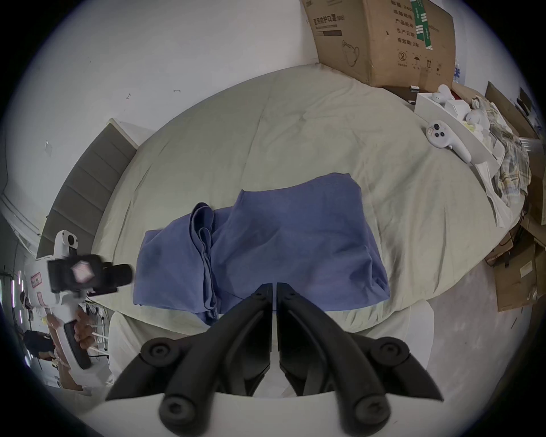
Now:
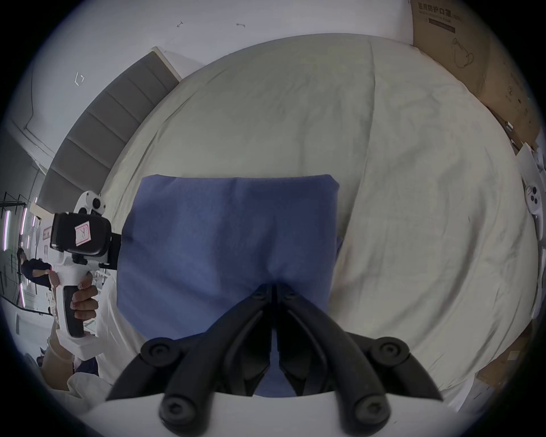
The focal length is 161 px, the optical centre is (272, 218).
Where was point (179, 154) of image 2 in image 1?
[151, 213]
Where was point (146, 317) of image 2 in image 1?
[146, 319]
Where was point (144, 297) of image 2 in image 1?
[144, 305]
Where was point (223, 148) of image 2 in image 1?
[175, 204]
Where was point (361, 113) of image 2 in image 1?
[243, 160]
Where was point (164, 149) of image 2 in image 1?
[140, 212]
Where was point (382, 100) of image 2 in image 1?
[260, 143]
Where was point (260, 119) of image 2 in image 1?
[192, 182]
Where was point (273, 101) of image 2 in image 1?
[198, 167]
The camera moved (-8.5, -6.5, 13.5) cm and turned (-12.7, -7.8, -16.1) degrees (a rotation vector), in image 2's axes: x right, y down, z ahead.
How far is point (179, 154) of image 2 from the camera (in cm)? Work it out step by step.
In image 1: (151, 213)
Lens distortion: too large to triangulate
Depth ≈ 24.2 cm
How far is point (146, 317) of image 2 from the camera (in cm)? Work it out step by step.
In image 1: (146, 319)
Lens distortion: too large to triangulate
Depth ≈ 15.4 cm
